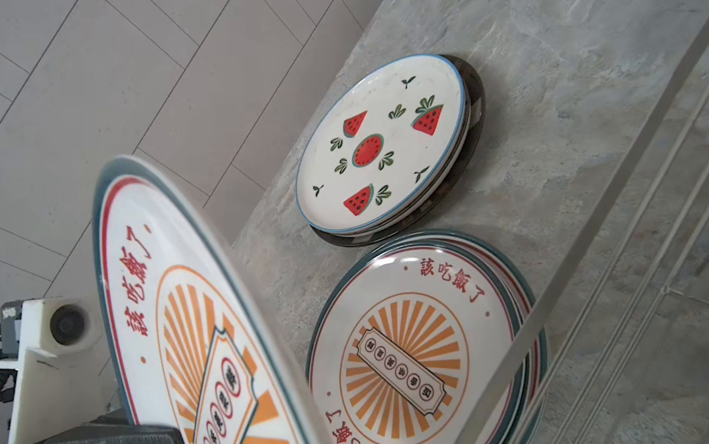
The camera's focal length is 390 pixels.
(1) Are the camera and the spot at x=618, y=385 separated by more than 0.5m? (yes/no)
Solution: No.
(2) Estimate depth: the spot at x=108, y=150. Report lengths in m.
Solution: 0.518m.
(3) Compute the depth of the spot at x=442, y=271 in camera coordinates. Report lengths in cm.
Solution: 30.8cm.
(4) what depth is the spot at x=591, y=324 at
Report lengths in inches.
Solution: 10.0in.
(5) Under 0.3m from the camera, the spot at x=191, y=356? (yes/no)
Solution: Yes.
